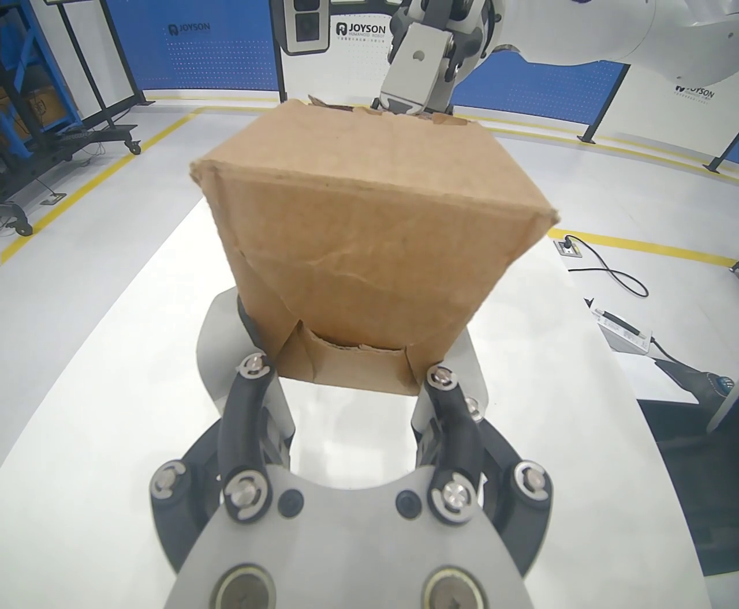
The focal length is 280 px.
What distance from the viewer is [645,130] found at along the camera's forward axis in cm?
245.7

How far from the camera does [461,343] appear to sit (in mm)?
105

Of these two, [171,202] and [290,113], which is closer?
[290,113]

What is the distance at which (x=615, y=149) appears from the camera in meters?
2.350

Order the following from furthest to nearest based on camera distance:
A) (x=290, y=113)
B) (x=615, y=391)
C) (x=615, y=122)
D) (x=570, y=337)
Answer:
(x=615, y=122)
(x=570, y=337)
(x=615, y=391)
(x=290, y=113)

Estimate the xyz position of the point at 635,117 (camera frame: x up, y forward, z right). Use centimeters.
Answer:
(187.0, 240.2, 275.5)

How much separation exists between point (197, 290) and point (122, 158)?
7.778ft

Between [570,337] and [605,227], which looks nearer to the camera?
[570,337]

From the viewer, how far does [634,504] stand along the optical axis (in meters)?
0.214

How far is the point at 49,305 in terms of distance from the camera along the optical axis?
40.66 inches

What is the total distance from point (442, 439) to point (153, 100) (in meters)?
4.038

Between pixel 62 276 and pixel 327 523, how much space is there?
1.686 meters

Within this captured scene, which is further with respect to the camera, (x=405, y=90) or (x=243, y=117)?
(x=243, y=117)

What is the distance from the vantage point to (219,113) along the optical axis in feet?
8.109

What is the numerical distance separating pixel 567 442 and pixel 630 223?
83.66 inches

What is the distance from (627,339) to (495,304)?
3.501 feet

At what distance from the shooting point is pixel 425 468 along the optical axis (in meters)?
0.068

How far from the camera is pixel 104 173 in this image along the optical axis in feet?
5.685

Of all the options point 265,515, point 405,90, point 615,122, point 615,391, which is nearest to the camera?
point 265,515

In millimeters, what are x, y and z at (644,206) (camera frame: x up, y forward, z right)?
(701, 1723, 1974)

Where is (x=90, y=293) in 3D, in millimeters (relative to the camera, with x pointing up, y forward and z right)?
(65, 1084, -1085)

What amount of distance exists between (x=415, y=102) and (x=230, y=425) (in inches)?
5.76

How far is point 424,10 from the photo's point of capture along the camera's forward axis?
123 mm
